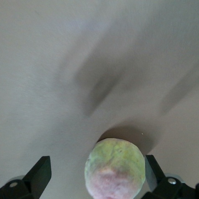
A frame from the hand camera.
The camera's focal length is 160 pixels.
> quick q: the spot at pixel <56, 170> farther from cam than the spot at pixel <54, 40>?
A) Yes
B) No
A)
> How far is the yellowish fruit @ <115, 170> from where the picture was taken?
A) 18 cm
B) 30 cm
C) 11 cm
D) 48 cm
A)
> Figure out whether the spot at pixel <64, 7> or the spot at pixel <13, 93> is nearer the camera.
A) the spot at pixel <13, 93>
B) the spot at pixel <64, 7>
B)
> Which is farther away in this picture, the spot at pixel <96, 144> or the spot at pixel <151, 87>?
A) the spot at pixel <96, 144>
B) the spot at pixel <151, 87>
A)
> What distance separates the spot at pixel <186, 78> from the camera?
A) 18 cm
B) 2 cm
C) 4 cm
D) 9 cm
A)
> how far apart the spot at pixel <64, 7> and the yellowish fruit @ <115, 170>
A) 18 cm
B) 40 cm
A)
